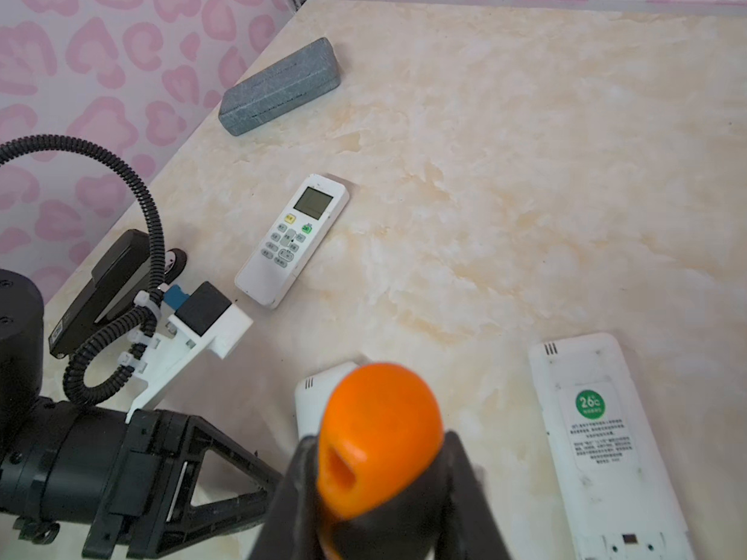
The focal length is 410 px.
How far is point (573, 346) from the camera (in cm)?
25.2
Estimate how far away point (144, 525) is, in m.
0.21
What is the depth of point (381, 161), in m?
0.42
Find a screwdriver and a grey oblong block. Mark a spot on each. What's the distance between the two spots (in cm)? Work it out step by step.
Screwdriver: at (383, 481), depth ≈ 6.8 cm
Grey oblong block: at (302, 77), depth ≈ 48.8 cm
Difference in the image plane ≈ 22.7 cm
Depth difference = 48.8 - 6.8 = 42.0 cm
Total distance = √(difference in the image plane² + depth difference²) = √(22.7² + 42.0²) = 47.7 cm
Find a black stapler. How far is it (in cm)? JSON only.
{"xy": [105, 298], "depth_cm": 41.2}
